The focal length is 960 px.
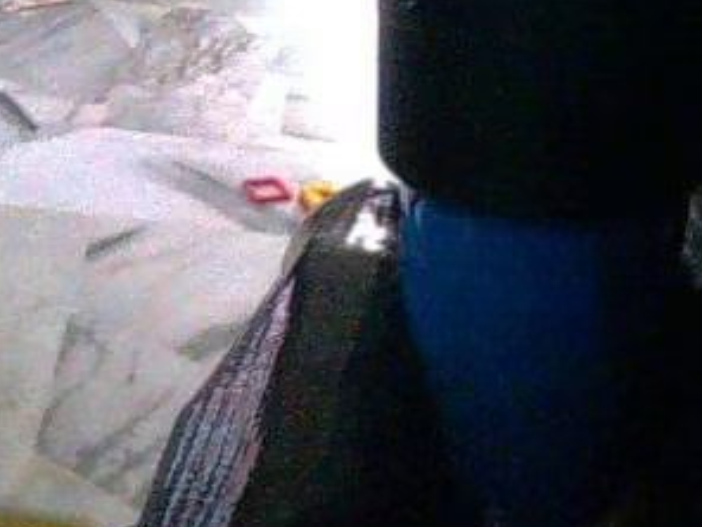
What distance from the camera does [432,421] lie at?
0.211ft

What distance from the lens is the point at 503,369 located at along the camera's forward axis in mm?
64

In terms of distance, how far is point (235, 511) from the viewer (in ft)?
0.199

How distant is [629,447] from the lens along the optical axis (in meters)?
0.065

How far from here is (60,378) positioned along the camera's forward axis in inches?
49.63

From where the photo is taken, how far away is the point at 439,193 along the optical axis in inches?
2.47

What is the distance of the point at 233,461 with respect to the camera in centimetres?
6.1

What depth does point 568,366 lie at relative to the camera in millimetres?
65

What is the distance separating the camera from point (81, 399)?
1.234m
